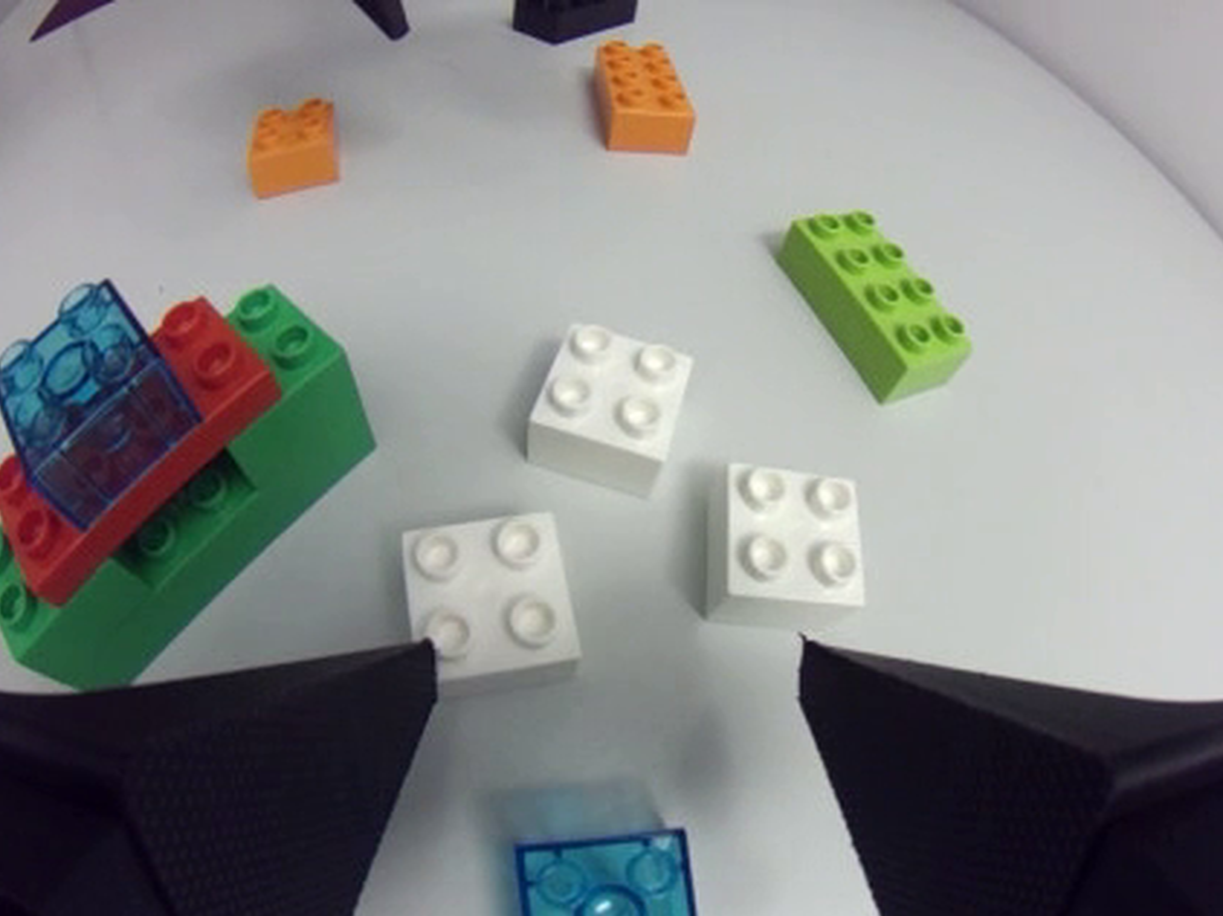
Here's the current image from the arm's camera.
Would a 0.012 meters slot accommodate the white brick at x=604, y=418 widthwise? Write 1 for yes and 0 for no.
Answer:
0
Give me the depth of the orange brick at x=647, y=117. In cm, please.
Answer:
Around 21.5 centimeters.
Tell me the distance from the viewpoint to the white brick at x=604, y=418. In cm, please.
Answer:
Around 14.5 centimeters.
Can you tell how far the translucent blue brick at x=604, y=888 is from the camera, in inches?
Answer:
Around 4.0 inches.
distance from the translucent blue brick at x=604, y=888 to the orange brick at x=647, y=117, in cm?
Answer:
Around 23.6 centimeters.
